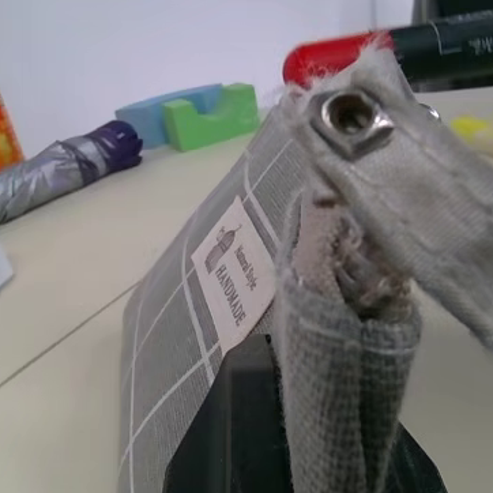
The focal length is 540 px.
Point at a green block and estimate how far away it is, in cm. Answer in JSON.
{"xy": [192, 131], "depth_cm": 62.3}
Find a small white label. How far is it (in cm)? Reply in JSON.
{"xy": [234, 267], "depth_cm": 13.9}
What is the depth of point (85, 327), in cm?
29.4
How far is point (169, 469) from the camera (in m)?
0.07
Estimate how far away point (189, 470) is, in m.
0.06
